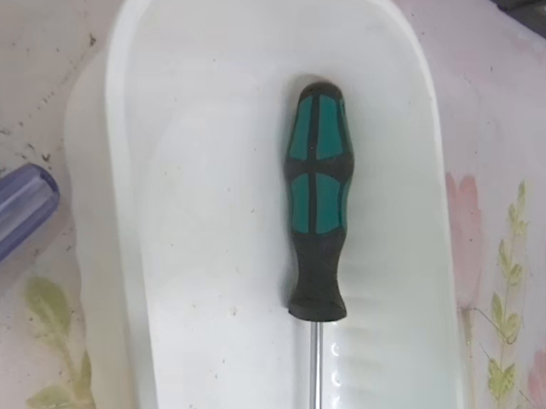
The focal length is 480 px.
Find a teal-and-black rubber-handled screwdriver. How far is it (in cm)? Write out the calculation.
Location: (321, 142)
Edges: (289, 310), (346, 310)
Size in pixels = 346 - 289 = 57 px
Real size ≈ 2.8 cm
Depth = focal length · real size / size in pixels = 480 · 2.8 / 57 = 23.6 cm
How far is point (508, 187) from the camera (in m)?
0.427
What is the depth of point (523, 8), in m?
0.414
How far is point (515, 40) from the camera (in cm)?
44.6
